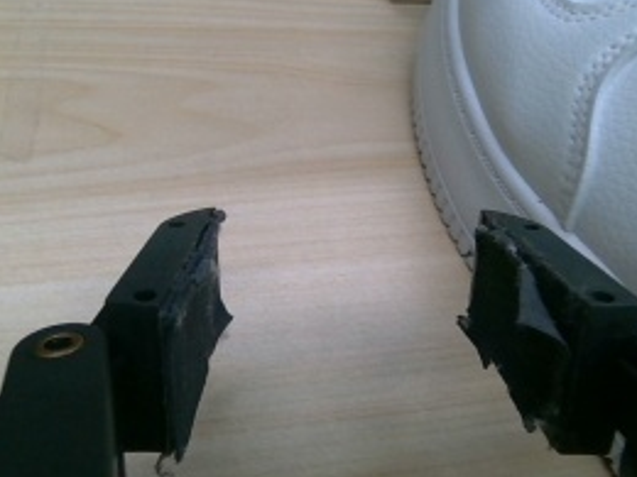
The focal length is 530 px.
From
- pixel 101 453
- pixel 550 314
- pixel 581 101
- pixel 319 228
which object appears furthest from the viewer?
pixel 319 228

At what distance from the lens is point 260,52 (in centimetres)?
18.6

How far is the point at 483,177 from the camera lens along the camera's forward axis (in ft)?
0.45

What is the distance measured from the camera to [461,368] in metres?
0.13

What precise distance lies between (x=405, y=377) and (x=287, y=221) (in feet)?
0.17

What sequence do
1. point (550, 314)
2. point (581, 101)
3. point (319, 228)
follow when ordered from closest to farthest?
1. point (550, 314)
2. point (581, 101)
3. point (319, 228)

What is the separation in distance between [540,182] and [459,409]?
0.06 metres

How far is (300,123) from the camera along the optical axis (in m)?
0.17

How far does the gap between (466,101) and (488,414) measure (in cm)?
8.0

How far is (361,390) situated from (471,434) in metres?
0.03

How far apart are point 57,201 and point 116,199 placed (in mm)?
15

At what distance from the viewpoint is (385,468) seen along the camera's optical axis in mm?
112

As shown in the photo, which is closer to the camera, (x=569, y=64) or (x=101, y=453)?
(x=101, y=453)

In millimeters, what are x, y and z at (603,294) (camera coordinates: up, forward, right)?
(-8, 74, 39)

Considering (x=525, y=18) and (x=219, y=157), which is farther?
(x=219, y=157)

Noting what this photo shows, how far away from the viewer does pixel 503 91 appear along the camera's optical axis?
133 millimetres

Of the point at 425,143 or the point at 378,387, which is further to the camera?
the point at 425,143

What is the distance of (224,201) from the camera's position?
0.478 ft

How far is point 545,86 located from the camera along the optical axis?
0.12m

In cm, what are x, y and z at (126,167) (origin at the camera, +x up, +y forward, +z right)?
(2.0, 14.8, -5.4)

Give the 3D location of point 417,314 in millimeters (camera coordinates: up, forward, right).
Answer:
(-19, 135, 25)

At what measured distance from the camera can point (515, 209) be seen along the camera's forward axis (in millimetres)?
128
